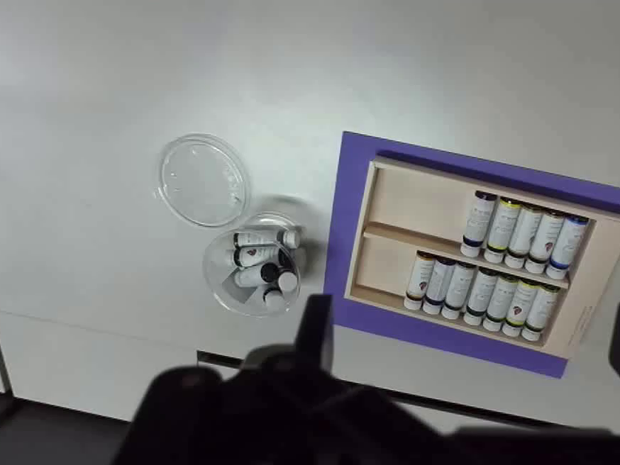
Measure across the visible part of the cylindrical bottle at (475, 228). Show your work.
Actual size ≈ 7.5 cm
Edge pixels: (468, 255), (486, 193)
Size in pixels = sqrt((486 - 468)^2 + (255 - 193)^2) = 65 px
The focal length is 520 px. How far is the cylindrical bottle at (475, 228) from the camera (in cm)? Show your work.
Depth = focal length * actual size / size in pixels = 520 * 7.5 / 65 = 60.0 cm
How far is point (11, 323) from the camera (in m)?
0.801
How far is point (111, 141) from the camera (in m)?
0.635
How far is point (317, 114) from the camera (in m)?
0.579
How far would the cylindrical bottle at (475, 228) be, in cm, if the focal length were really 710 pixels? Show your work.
Depth = focal length * actual size / size in pixels = 710 * 7.5 / 65 = 81.9 cm
